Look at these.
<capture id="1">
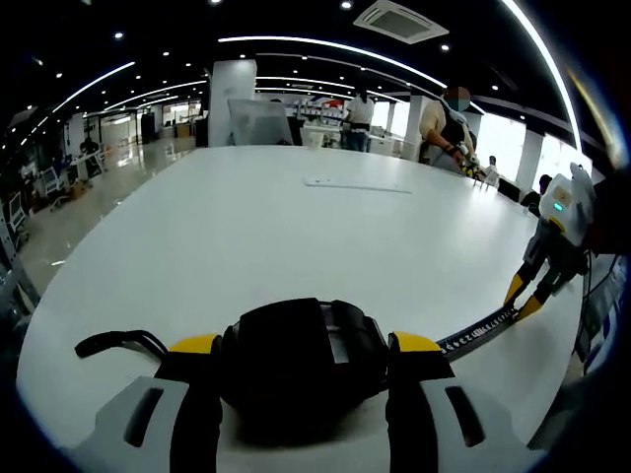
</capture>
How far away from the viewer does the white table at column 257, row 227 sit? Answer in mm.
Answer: approx. 297 mm
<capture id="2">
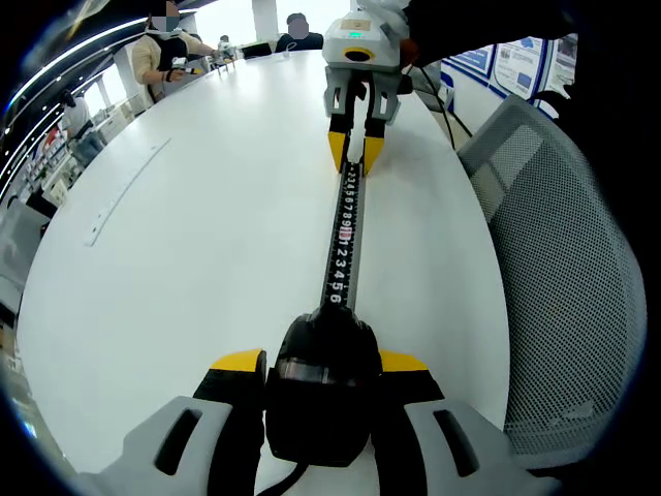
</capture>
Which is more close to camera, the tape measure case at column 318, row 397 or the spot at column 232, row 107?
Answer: the tape measure case at column 318, row 397
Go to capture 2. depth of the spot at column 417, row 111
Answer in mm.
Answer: approx. 393 mm
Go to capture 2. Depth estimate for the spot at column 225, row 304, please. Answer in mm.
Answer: approx. 173 mm
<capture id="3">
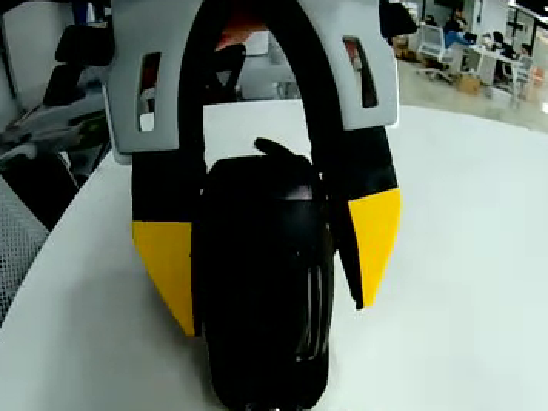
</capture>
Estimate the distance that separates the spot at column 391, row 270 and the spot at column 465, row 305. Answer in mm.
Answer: approx. 51 mm
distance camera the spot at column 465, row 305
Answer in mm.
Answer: approx. 162 mm
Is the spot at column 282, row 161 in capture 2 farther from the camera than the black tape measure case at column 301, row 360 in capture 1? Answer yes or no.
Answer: yes
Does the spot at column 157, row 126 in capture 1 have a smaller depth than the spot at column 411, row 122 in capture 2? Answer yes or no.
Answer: no
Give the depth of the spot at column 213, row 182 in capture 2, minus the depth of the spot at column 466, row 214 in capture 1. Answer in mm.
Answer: -217 mm
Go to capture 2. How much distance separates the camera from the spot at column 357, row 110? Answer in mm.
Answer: approx. 372 mm
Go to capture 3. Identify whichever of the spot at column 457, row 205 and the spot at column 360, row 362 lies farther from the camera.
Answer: the spot at column 457, row 205
